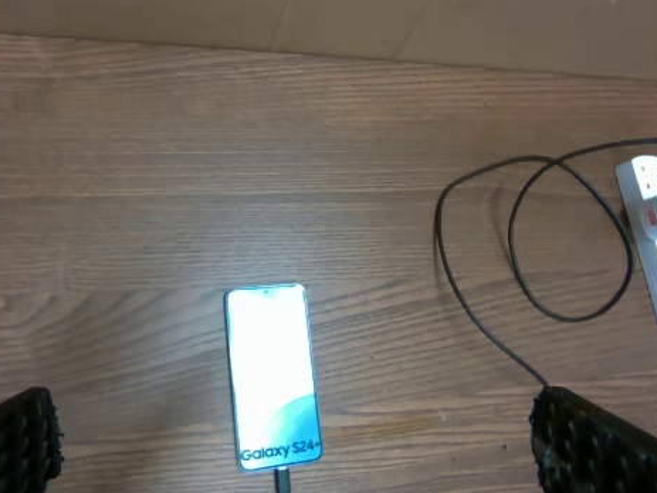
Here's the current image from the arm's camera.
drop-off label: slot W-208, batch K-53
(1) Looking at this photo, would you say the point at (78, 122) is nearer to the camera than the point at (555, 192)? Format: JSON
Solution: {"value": true}
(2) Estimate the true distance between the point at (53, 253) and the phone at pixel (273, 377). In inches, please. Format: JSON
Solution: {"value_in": 8.7}
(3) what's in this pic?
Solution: A phone with a lit screen and a looped black cable lie on a wood-grain surface, with part of a white power strip at the right edge and dark gripper fingers at the bottom corners.
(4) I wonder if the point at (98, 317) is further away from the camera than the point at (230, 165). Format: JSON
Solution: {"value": false}
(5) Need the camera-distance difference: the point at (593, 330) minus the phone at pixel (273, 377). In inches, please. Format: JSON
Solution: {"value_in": 5.4}
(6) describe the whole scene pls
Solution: A brown wood-grain surface fills most of the view, with a plain tan strip along the top. A phone with a bright screen is left of center near the bottom, and a black cable loops on the right next to a partly visible white power strip. Two black, bumpy gripper fingers show at the lower corners.
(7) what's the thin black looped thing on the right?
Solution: It's a black cable.
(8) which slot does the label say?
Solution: The label says slot W-208.
